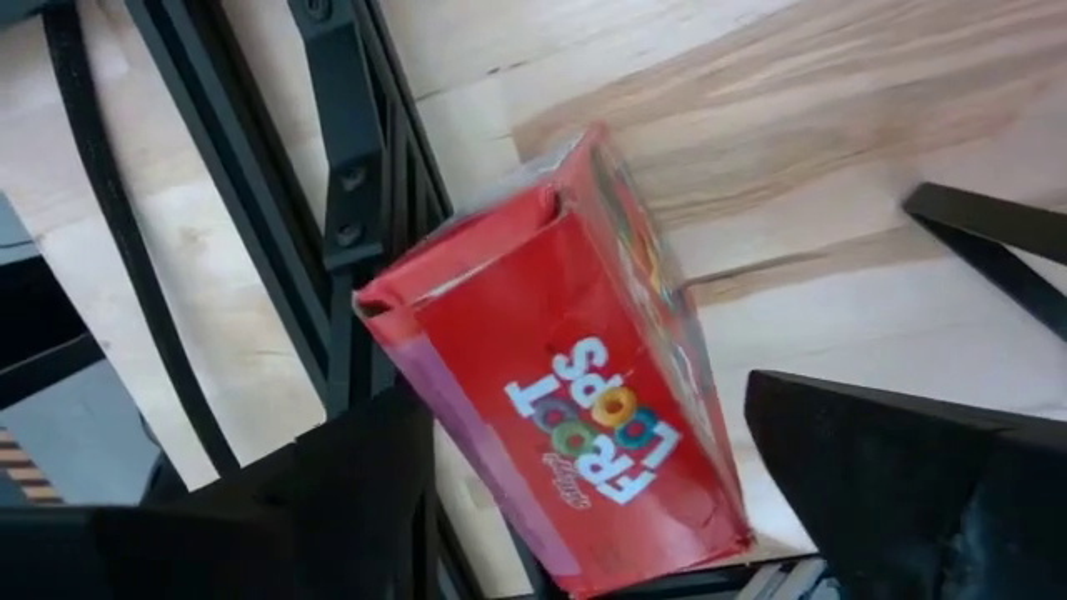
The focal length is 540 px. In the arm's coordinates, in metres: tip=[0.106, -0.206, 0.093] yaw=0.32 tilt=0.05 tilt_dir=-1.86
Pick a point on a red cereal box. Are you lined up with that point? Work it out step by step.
Red cereal box: pixel (527, 315)
Going straight down, the gripper lands at: (587, 399)
Error right in the image ≈ -0.011 m
Error up in the image ≈ 0.027 m
Image right, in the arm's axes = (cos(yaw), sin(yaw)) = (cos(0.32), sin(0.32)) = (0.949, 0.315)
Image up, in the arm's axes = (-sin(yaw), cos(yaw)) = (-0.315, 0.949)
Move = error right · image right + error up · image up = -0.011 · (0.949, 0.315) + 0.027 · (-0.315, 0.949) = (-0.019, 0.022) m
Target = tip + move = (0.106, -0.206) + (-0.019, 0.022) = (0.087, -0.184) m
Distance to move = √((-0.019)² + 0.022²) = 0.029 m
Lined up (within 0.02 m)? 0.029 ≥ 0.02, so no
